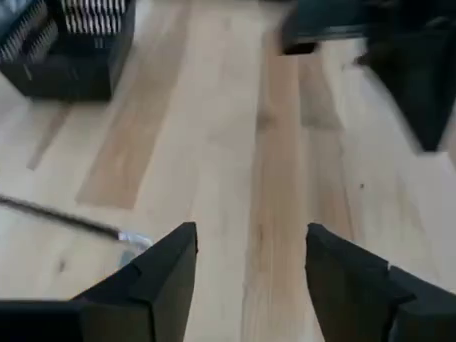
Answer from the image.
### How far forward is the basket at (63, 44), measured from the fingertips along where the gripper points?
~32.2 centimeters.

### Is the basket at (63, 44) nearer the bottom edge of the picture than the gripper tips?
No.

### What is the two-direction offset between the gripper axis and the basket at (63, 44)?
Left: 19.6 centimeters / up: 7.3 centimeters.

